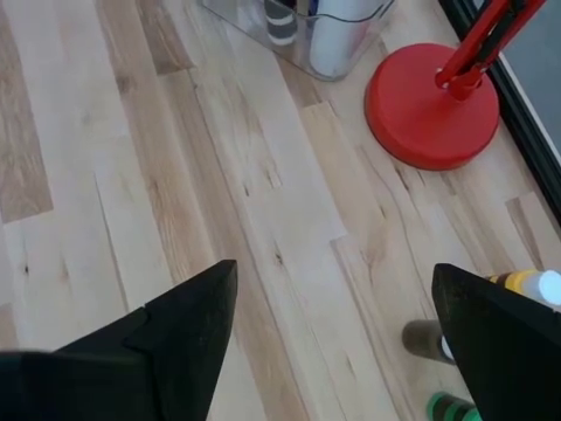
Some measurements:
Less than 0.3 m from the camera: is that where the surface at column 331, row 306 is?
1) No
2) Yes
1
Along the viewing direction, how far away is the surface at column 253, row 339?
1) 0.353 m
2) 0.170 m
1
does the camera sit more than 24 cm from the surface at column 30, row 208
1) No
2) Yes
2
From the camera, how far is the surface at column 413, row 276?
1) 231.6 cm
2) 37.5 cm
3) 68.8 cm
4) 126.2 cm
2
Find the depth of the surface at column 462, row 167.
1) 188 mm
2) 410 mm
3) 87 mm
2
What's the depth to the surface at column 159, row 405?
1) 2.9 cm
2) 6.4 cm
2
